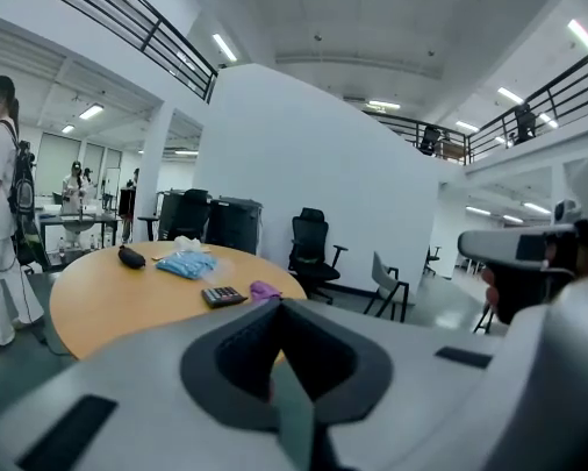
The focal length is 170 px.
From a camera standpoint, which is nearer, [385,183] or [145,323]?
[145,323]

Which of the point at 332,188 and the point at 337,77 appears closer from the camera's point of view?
the point at 332,188

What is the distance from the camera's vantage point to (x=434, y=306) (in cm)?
235.8

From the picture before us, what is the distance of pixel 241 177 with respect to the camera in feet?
8.323

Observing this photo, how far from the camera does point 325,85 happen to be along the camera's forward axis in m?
5.014

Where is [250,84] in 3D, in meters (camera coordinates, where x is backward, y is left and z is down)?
(-2.305, 0.724, -2.598)

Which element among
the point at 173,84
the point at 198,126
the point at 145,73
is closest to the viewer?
the point at 145,73

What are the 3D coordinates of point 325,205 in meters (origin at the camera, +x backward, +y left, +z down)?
(-2.378, -0.444, -0.412)

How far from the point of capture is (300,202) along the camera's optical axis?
2428mm

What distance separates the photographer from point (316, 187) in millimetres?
2364

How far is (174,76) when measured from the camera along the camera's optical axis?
5.261ft

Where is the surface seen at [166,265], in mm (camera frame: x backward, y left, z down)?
(-624, 521, 139)

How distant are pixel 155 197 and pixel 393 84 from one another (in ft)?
23.859

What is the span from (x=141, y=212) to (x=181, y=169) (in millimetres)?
3653

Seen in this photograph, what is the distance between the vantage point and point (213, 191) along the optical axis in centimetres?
266.1

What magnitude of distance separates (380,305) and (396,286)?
968mm

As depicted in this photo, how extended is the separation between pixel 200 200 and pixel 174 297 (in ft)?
5.116

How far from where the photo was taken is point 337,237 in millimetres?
2412

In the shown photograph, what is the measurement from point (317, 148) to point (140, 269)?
2.412 metres

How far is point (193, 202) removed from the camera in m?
1.799

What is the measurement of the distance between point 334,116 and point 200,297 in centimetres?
268.8

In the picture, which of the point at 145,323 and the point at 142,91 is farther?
the point at 142,91

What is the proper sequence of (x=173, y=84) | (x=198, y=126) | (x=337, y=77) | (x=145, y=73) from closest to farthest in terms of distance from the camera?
(x=145, y=73)
(x=173, y=84)
(x=198, y=126)
(x=337, y=77)
